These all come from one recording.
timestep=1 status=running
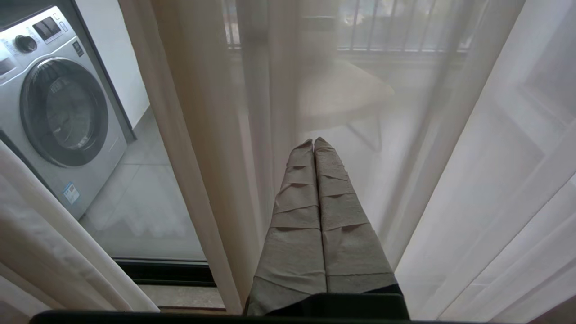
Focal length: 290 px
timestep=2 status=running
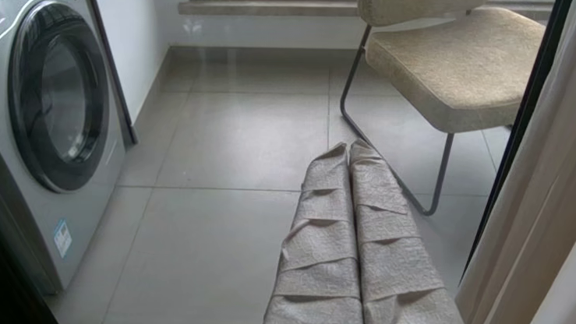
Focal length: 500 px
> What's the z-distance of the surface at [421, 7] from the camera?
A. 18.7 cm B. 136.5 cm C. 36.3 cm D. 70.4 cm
B
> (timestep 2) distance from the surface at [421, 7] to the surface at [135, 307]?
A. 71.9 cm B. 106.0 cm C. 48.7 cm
B
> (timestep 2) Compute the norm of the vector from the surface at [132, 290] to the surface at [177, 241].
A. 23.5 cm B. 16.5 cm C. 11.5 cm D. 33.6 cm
B
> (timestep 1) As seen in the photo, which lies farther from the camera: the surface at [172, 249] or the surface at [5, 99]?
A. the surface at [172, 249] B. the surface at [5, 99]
A
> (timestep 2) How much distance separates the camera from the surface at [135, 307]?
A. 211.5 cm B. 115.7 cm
B
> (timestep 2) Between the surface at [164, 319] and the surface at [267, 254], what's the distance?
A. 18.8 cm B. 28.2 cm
B
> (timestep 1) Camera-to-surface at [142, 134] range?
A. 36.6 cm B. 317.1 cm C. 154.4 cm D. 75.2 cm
C
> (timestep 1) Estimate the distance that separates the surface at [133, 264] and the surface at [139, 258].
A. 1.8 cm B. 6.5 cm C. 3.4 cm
C
